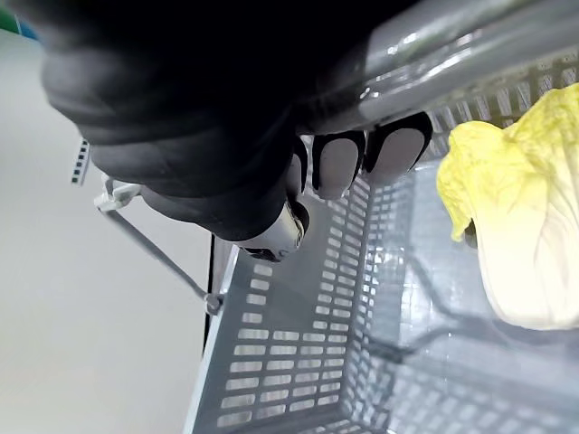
dist the bar at (453, 52) to the spot at (544, 415) (cm)?

30.5 centimeters

I'd like to know the distance between the spot at (338, 297) and the spot at (128, 179). Use cm.

30.0 centimeters

What is the depth value of the spot at (338, 297) (cm)?

32.6 centimeters

How far into the scene is the bar at (453, 52), counting from the camera (cm)?

4.1 centimeters

farther from camera: the spot at (227, 415) or the spot at (128, 179)?

the spot at (227, 415)

